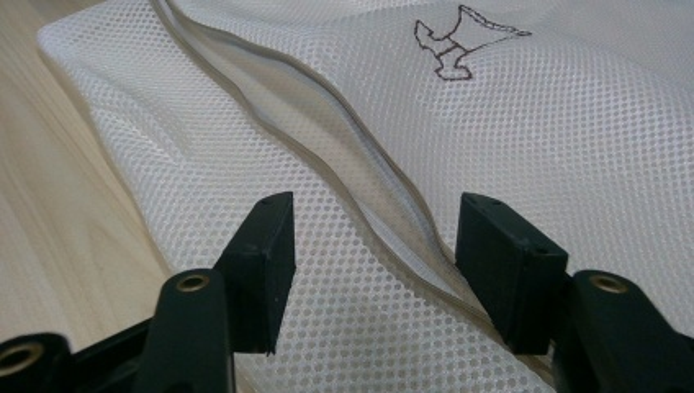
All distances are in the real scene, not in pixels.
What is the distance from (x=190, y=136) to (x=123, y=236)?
2.21 inches

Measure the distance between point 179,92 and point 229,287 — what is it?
0.527ft

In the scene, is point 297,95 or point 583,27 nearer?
point 297,95

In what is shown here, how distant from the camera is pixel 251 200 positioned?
0.525 ft

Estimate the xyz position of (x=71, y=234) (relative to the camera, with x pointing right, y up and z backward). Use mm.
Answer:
(-120, -17, -154)

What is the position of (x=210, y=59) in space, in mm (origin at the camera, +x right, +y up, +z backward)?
(-81, 81, -210)

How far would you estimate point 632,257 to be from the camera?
0.156m

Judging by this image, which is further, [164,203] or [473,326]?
[164,203]

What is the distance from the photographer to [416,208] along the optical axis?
0.159 meters

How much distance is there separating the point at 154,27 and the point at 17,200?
127 mm

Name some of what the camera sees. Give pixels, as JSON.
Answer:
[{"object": "mesh bag", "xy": [573, 140]}]

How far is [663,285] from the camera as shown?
15.0 cm

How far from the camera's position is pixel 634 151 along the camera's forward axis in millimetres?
180

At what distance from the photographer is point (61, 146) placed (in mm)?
180

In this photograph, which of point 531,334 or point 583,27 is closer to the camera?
point 531,334

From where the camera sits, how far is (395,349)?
0.131m

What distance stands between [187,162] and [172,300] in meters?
0.121

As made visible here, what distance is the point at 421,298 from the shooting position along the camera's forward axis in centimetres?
14.1
